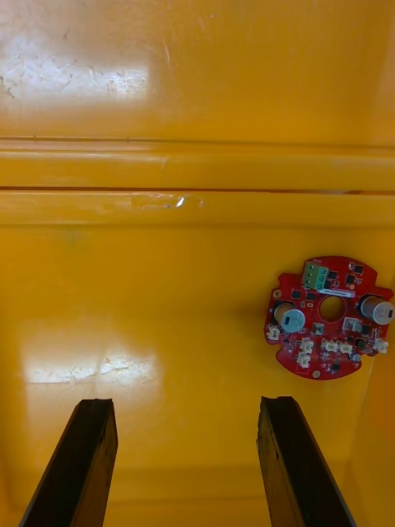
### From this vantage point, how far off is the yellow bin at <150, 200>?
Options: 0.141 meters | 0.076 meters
0.141 meters

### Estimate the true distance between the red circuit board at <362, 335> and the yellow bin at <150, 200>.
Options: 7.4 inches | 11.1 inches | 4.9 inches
7.4 inches

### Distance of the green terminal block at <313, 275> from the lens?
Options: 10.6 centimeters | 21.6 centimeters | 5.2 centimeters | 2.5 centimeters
21.6 centimeters

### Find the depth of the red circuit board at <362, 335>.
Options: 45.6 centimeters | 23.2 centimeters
23.2 centimeters

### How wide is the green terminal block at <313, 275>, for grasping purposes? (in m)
0.014 meters

